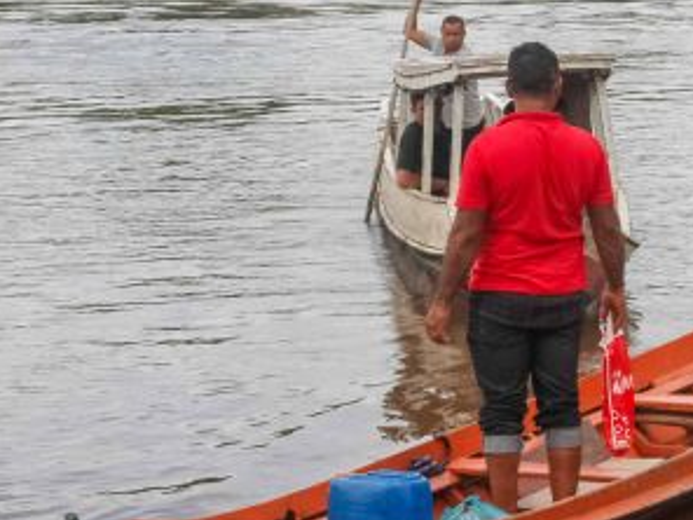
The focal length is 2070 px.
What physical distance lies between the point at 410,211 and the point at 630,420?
5.34 meters

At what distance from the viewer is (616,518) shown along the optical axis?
27.9 ft

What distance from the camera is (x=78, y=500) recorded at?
9.90m

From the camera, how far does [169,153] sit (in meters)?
22.1

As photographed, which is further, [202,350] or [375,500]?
[202,350]

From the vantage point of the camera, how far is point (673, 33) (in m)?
36.1

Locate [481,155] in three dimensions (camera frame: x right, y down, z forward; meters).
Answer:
(0.52, -0.40, 8.00)

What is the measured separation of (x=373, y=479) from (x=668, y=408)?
8.56ft

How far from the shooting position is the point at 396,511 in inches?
318

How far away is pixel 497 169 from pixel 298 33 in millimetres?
28681

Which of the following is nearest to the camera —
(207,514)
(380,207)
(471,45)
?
(207,514)

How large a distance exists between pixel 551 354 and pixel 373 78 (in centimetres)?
2081

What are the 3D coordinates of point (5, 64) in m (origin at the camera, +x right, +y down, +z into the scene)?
(-5.06, -2.91, 31.14)

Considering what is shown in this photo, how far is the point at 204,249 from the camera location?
16467 millimetres

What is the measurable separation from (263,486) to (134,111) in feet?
52.1

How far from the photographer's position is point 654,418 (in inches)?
402

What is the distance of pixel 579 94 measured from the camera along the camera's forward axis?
14501 mm

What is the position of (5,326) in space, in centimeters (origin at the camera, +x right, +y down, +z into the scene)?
(-220, 43, 1360)

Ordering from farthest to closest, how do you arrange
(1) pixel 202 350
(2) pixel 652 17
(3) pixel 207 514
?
(2) pixel 652 17
(1) pixel 202 350
(3) pixel 207 514

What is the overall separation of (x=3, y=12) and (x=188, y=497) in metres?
31.8

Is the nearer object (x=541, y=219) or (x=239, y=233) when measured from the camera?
(x=541, y=219)

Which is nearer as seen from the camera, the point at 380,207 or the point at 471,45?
the point at 380,207

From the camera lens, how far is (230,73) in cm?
3004
